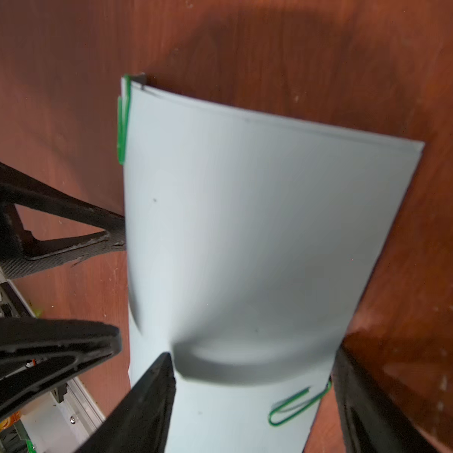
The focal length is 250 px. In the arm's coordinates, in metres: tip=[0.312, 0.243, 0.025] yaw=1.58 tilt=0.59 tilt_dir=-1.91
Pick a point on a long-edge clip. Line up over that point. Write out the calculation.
Long-edge clip: at (298, 406)
Spot straight below the gripper: (266, 355)
Gap right in the image ≈ 0.012 m
Gap up in the image ≈ -0.024 m
Image right, in the arm's axes = (cos(yaw), sin(yaw)) = (cos(1.58), sin(1.58)) = (-0.009, 1.000)
Image up, in the arm's axes = (-sin(yaw), cos(yaw)) = (-1.000, -0.009)
Move = gap right × image right + gap up × image up = 0.012 × (-0.009, 1.000) + (-0.024) × (-1.000, -0.009) = (0.024, 0.012) m
Target = tip + move = (0.312, 0.243) + (0.024, 0.012) = (0.336, 0.255) m
Distance to move = √(0.024² + 0.012²) = 0.027 m
Lined up to begin with (within 0.02 m)? 0.027 ≥ 0.02, so no
